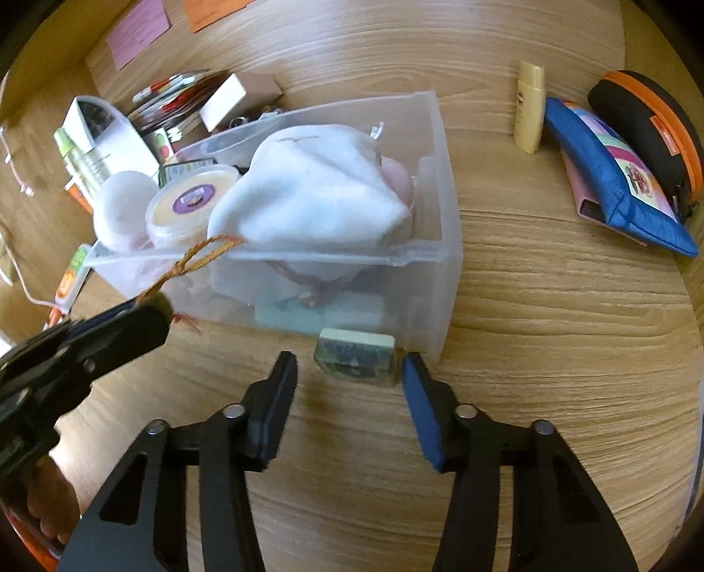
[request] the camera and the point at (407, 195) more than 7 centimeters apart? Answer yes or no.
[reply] yes
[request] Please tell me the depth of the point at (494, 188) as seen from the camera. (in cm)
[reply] approx. 19.0 centimeters
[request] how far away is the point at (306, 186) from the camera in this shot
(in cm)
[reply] approx. 6.8 centimeters
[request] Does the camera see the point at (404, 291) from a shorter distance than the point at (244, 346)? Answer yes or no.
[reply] yes
